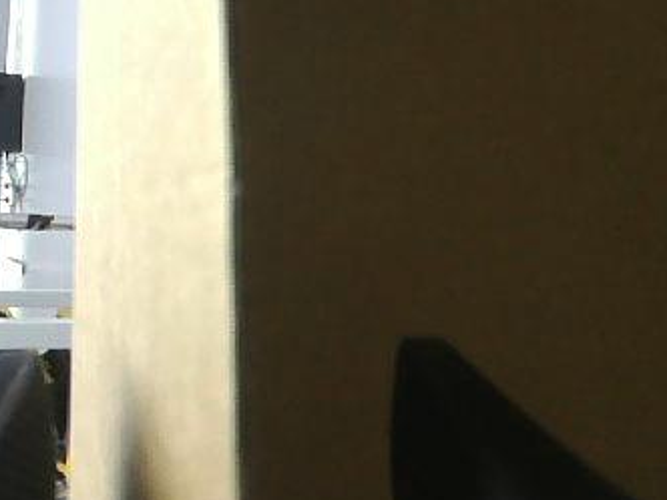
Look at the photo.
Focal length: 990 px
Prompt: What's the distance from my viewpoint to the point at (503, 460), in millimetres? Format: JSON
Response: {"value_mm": 92}

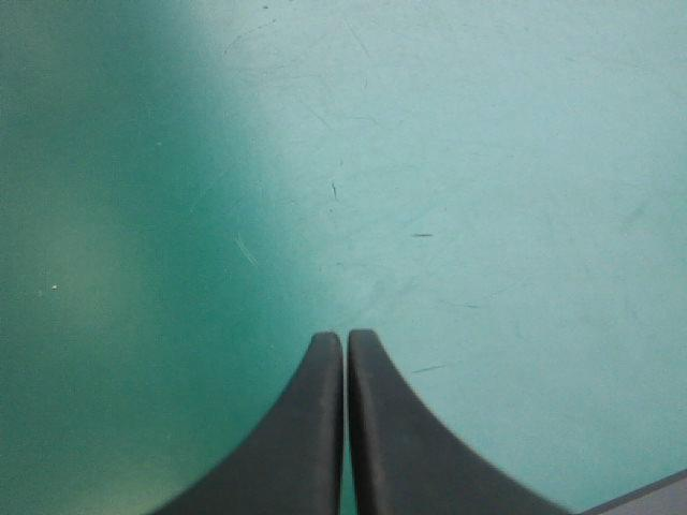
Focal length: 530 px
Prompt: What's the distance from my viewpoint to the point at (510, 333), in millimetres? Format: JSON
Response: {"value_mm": 232}

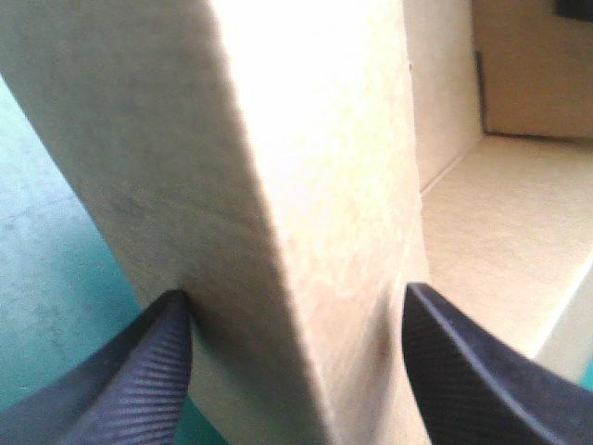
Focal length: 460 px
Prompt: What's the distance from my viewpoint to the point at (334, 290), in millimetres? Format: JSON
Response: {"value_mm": 96}

